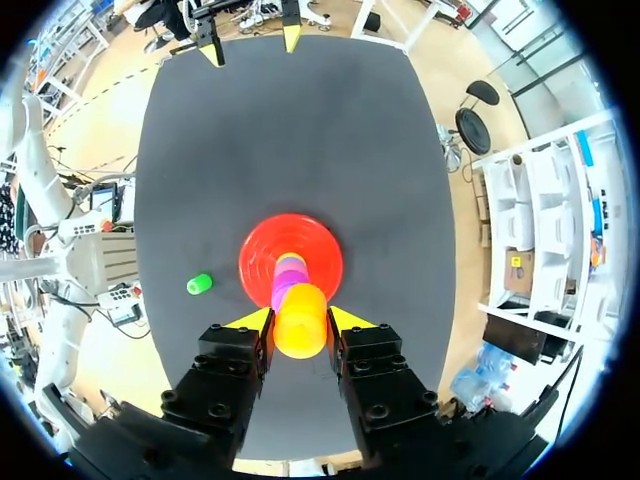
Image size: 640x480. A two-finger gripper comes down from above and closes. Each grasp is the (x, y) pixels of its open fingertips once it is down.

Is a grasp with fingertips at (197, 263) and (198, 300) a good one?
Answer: Yes

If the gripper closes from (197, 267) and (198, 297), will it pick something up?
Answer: Yes

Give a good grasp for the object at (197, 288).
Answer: [[195, 270], [208, 295]]

